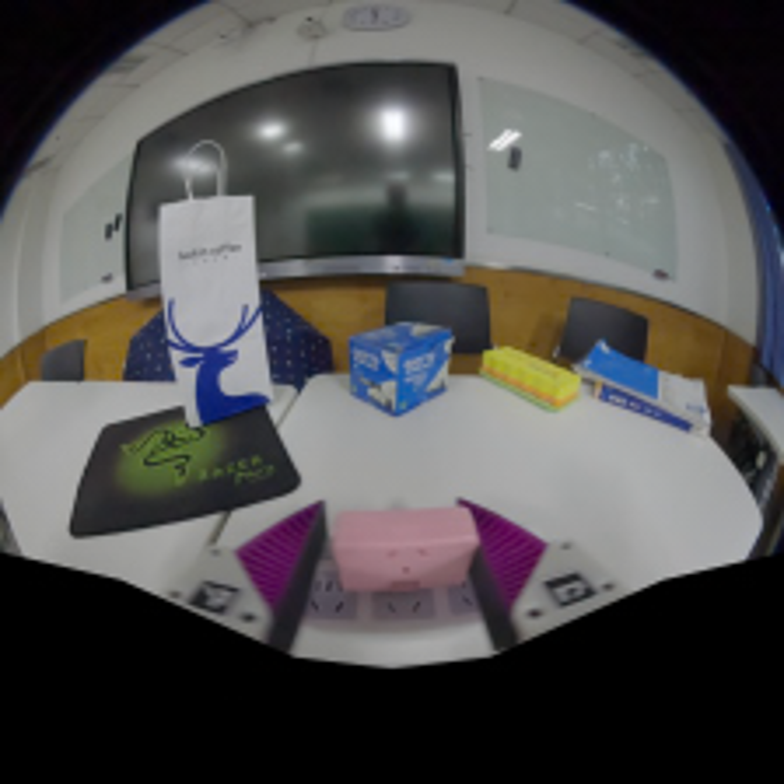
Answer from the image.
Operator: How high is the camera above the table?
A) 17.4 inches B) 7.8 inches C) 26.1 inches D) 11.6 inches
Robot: B)
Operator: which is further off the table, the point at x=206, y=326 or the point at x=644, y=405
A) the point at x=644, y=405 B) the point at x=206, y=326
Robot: B)
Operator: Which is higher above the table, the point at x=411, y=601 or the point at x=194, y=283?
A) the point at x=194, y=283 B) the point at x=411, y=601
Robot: A)
